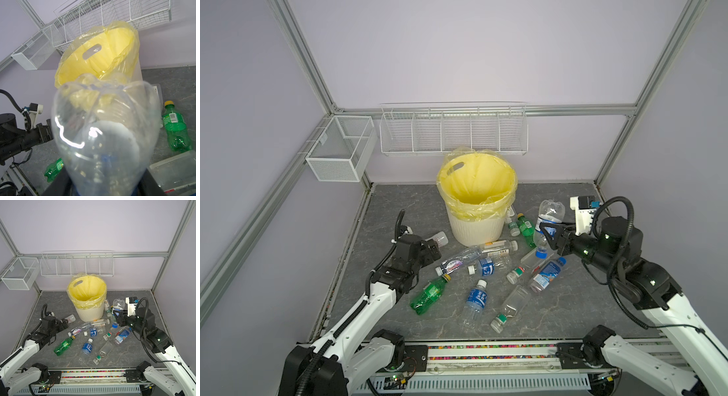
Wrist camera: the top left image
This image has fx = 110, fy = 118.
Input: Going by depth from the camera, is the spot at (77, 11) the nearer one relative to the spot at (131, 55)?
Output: No
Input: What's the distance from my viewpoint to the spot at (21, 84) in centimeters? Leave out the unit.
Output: 70.8
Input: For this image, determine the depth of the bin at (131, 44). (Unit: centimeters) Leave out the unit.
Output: 25.5
